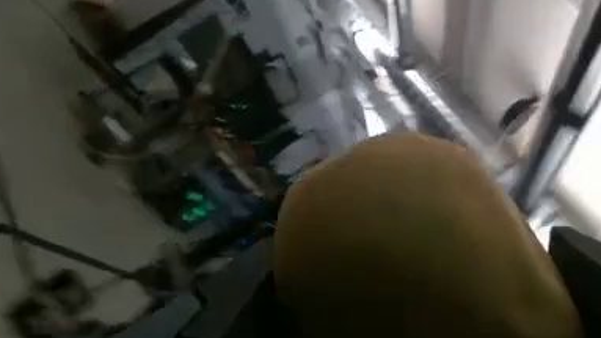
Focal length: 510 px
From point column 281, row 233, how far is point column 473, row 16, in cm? around 376.3 centimetres
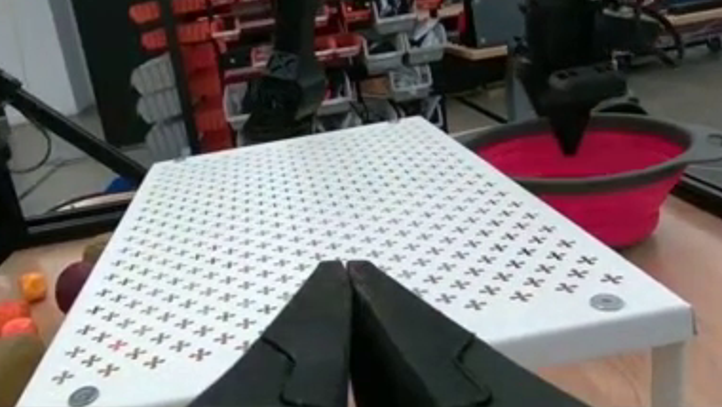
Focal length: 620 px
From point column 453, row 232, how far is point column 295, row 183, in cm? around 12.5 centimetres
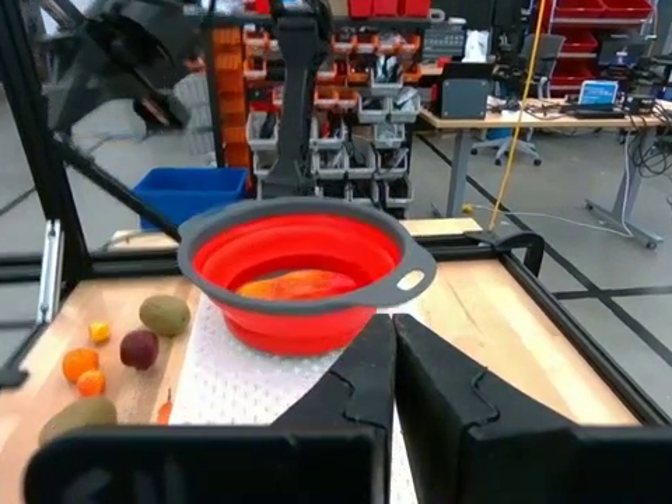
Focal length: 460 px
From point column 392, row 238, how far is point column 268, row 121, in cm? around 223.3 centimetres
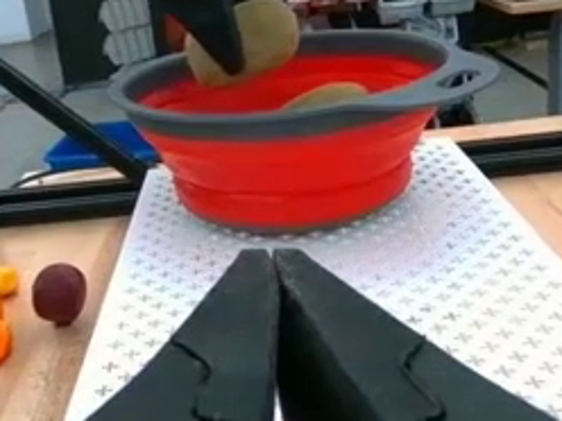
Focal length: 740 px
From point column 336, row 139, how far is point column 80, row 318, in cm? around 34.3 centimetres
